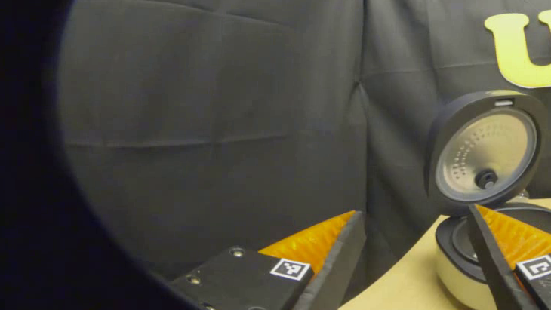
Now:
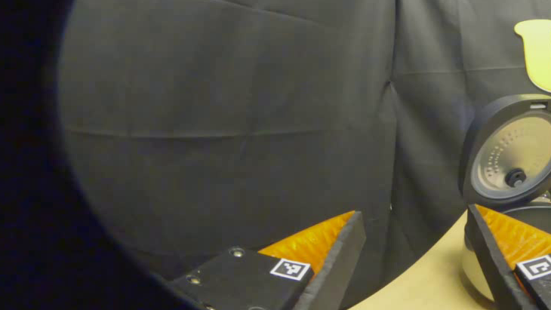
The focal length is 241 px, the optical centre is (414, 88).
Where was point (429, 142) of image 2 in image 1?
[401, 143]
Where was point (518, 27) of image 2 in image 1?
[488, 22]
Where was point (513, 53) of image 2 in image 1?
[484, 49]
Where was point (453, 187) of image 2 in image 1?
[422, 190]
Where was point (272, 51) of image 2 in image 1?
[236, 55]
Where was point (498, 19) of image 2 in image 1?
[468, 15]
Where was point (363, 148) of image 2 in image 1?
[334, 151]
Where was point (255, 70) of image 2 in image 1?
[220, 75]
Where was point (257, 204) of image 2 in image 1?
[231, 212]
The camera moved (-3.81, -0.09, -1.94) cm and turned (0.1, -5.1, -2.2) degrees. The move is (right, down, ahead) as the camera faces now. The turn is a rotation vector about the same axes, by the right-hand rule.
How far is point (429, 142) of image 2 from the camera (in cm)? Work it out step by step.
Match in image 1: (401, 143)
Lens distortion: too large to triangulate
Estimated depth ≈ 97.5 cm
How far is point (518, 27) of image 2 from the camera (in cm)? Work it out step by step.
Match in image 1: (488, 22)
Lens distortion: too large to triangulate
Estimated depth ≈ 89.6 cm
